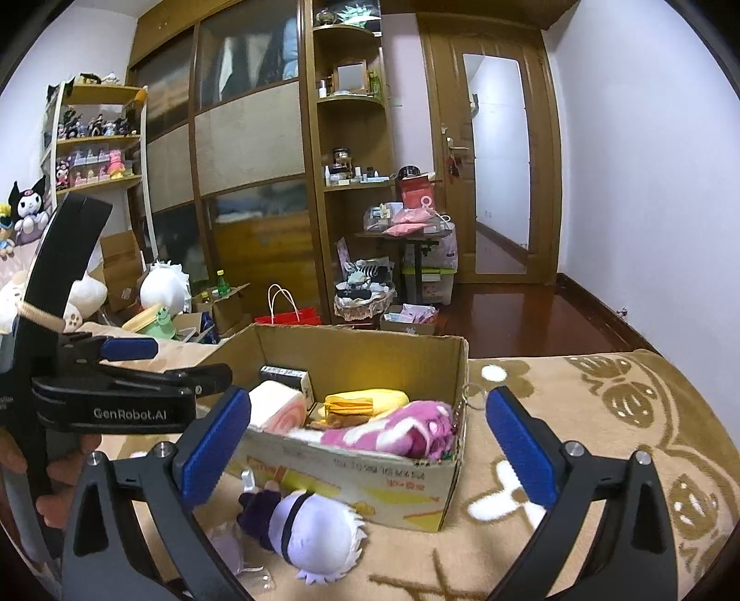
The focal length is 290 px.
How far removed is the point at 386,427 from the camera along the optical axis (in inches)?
7.13

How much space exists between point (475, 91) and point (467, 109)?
17.1 cm

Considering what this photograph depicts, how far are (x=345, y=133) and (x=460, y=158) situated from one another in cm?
75.5

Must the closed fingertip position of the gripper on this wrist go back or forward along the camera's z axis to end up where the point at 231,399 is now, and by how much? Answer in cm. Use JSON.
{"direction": "back", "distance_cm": 3.9}

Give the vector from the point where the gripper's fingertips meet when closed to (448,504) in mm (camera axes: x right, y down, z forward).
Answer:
(52, 94, 22)

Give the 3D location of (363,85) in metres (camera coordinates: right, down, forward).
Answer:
(-0.028, -1.126, 1.134)

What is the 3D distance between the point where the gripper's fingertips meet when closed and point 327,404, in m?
0.141

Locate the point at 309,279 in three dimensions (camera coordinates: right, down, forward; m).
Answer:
(-0.302, -0.142, 1.439)

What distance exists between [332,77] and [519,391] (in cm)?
158.9

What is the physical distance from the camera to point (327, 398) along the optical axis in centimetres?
26.2

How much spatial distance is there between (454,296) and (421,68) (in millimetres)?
1546

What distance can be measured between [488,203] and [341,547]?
6.387 ft

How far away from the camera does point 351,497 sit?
0.577ft

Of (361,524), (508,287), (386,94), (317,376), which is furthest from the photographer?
(508,287)

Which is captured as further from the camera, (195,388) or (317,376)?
(317,376)

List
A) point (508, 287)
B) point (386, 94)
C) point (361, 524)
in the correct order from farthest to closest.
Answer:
1. point (508, 287)
2. point (386, 94)
3. point (361, 524)

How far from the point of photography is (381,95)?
115.9 cm

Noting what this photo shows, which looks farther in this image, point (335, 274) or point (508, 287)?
point (508, 287)

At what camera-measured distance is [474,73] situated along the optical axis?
1321mm

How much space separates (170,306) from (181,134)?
104.4cm

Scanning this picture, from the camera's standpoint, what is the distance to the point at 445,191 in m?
1.664

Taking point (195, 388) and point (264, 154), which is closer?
point (195, 388)

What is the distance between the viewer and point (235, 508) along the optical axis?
0.201m

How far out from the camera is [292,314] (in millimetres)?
952

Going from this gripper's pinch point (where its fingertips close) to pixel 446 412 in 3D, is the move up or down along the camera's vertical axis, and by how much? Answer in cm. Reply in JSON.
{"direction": "down", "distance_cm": 4.0}

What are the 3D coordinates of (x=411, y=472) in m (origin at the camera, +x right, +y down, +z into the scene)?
(0.025, 0.094, 0.142)

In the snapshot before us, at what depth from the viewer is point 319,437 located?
23.6cm
